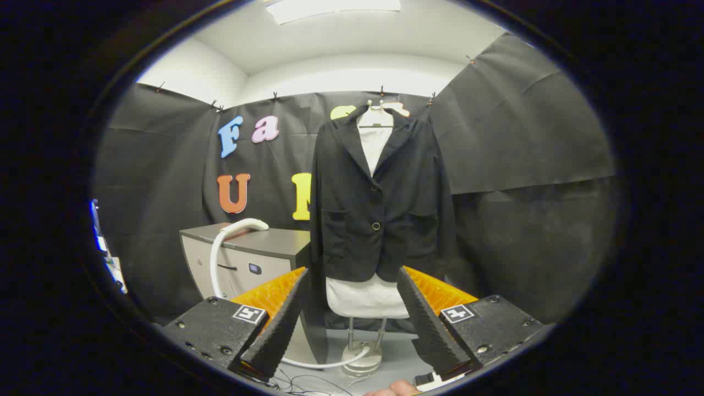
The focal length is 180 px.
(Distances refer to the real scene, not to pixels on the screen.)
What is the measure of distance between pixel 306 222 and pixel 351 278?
2.014 ft

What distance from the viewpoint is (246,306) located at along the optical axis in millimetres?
64

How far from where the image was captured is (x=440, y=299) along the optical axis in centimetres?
8.6

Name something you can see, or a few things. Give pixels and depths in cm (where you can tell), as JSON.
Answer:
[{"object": "grey cabinet", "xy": [258, 258], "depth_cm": 42.9}, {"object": "hanger", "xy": [379, 113]}, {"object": "black jacket", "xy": [379, 209], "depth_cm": 55.4}, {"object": "white garment", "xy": [367, 297], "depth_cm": 53.7}, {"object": "stand", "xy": [362, 355]}]

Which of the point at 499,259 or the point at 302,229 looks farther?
the point at 302,229

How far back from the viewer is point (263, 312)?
0.207 ft

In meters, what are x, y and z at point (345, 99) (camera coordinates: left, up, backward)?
(0.085, 0.820, -1.063)

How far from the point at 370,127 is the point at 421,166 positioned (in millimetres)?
257

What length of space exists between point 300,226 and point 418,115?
1205 mm

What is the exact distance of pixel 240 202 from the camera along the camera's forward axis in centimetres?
102.6

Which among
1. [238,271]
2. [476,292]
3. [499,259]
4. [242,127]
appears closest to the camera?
[238,271]

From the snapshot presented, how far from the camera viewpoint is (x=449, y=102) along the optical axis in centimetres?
79.1

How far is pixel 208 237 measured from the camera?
17.39 inches

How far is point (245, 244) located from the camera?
465 mm

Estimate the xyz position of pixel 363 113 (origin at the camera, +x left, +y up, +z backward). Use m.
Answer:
(-0.028, 0.412, -0.645)

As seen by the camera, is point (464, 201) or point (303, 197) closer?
point (464, 201)

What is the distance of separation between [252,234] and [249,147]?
0.787m

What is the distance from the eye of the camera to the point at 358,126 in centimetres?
62.5
